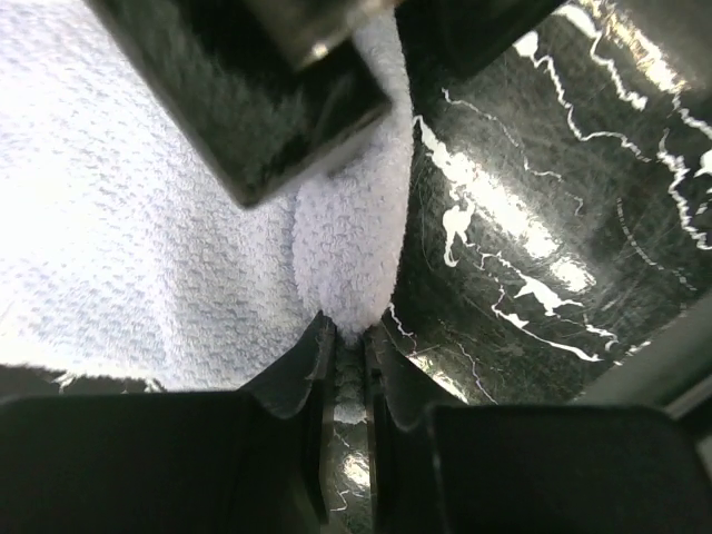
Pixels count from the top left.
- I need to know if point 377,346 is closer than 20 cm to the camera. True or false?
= True.
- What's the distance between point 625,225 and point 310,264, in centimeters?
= 10.3
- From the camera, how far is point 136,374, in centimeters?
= 14.5
